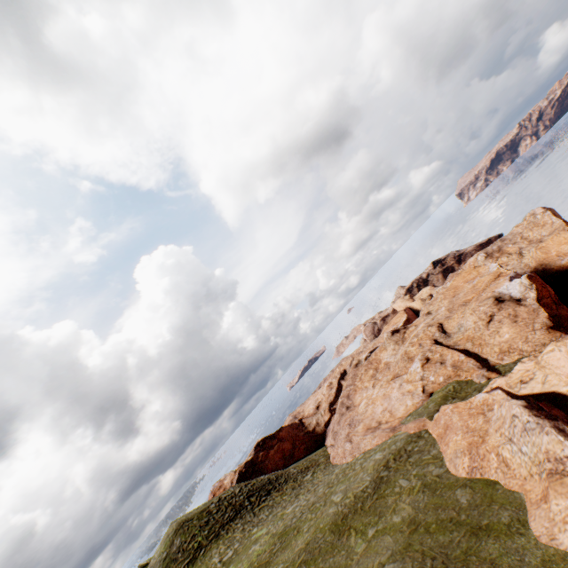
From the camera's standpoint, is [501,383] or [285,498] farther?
[285,498]

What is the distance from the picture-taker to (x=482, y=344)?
32.5 m

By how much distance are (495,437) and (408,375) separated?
22.5 meters

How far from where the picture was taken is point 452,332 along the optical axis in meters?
38.5

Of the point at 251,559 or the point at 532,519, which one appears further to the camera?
the point at 251,559

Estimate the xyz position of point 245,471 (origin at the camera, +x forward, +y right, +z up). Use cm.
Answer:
(4806, -653, -3177)

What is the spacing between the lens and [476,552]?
11.4 meters

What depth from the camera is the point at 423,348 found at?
128 ft

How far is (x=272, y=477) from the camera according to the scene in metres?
40.2

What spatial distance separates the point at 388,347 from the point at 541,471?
47.3m

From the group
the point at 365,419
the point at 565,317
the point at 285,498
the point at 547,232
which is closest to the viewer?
the point at 565,317

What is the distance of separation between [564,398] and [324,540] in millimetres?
17429

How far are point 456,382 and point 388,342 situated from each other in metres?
29.5

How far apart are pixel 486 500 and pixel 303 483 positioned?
2703 centimetres

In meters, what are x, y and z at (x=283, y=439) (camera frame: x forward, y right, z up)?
(55.88, -0.09, -30.64)

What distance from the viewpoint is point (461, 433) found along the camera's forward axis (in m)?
18.9

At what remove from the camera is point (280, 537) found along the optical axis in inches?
933

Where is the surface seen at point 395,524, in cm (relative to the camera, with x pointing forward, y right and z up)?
(1600, 628, -1357)

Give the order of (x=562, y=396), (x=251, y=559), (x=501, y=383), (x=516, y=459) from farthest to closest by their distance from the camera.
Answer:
(x=251, y=559) → (x=501, y=383) → (x=562, y=396) → (x=516, y=459)

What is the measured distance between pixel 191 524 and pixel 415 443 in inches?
1187

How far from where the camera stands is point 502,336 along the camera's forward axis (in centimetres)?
3005

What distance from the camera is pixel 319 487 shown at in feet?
100

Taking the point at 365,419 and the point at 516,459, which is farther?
the point at 365,419
